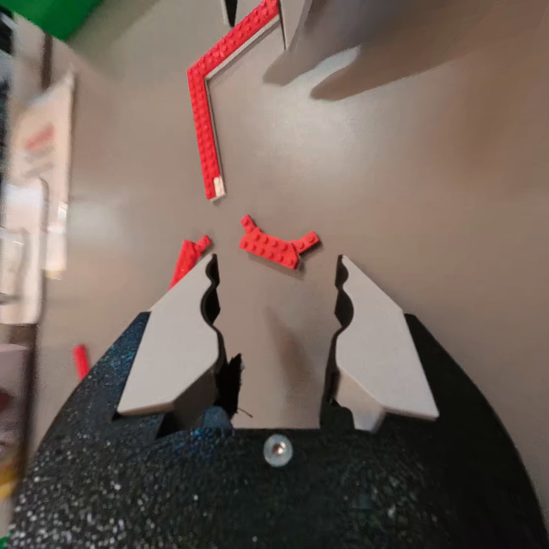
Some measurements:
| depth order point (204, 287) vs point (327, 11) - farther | point (327, 11) |
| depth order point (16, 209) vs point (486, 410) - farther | point (16, 209) |
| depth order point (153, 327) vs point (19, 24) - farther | point (19, 24) |
